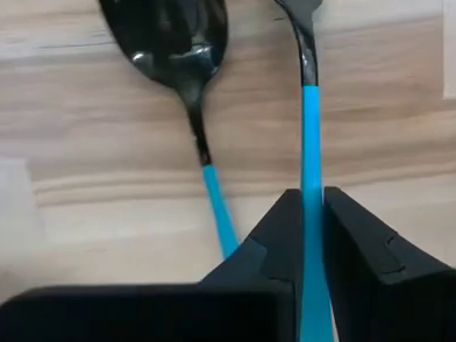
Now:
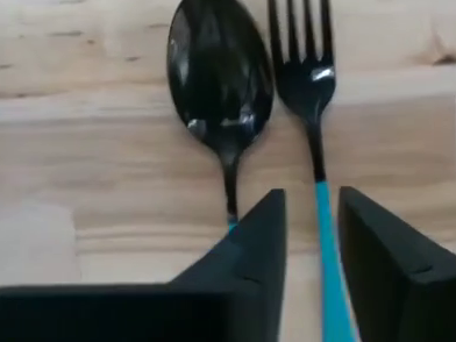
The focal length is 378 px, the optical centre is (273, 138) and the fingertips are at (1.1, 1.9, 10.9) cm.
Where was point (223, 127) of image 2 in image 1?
[173, 61]
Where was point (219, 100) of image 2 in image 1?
[164, 30]
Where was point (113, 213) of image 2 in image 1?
[70, 163]
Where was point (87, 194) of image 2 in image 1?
[38, 145]
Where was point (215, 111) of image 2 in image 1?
[162, 43]
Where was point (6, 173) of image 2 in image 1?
out of view
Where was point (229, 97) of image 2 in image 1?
[175, 25]
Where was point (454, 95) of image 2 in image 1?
[441, 15]
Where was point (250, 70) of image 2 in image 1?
out of view
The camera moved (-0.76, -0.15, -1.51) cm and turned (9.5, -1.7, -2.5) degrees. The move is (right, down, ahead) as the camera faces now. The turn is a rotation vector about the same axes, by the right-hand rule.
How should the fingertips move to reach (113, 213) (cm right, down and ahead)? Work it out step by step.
Same point in image 1: (70, 163)
Lens distortion: small
With the camera's turn undone = (70, 163) rotated by (-9.5, 1.7, 2.5) degrees = (78, 217)
Disparity in x = 78 - 113 = -35 px
Pixels from centre = 78 - 273 = -195 px
Depth = (focal length × move right - pixels from centre × move ahead) / disparity = (378 × (-0.76) - (-195) × (-1.51)) / (-35) = (-287.28 - 294.45) / (-35) = -581.73 / (-35) = 16.6 cm
Right of the camera = (x - centre x) × depth / focal length = (113 - 273) × 16.6 / 378 = -7.0 cm
Down from the camera = (y - centre y) × depth / focal length = (213 - 138) × 16.6 / 378 = 3.3 cm
Offset = (right, down, depth) - fingertips = (-7.0, 3.3, 16.6) - (1.1, 1.9, 10.9) = (-8.1, 1.4, 5.7) cm
Between the fingers? no
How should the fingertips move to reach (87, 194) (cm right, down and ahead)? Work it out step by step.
Same point in image 1: (38, 145)
Lens distortion: small
With the camera's turn undone = (38, 145) rotated by (-9.5, 1.7, 2.5) degrees = (49, 198)
Disparity in x = 49 - 87 = -38 px
Pixels from centre = 49 - 273 = -224 px
Depth = (focal length × move right - pixels from centre × move ahead) / disparity = (378 × (-0.76) - (-224) × (-1.51)) / (-38) = (-287.28 - 338.24) / (-38) = -625.52 / (-38) = 16.5 cm
Right of the camera = (x - centre x) × depth / focal length = (87 - 273) × 16.5 / 378 = -8.1 cm
Down from the camera = (y - centre y) × depth / focal length = (194 - 138) × 16.5 / 378 = 2.4 cm
Offset = (right, down, depth) - fingertips = (-8.1, 2.4, 16.5) - (1.1, 1.9, 10.9) = (-9.2, 0.5, 5.6) cm
Between the fingers? no
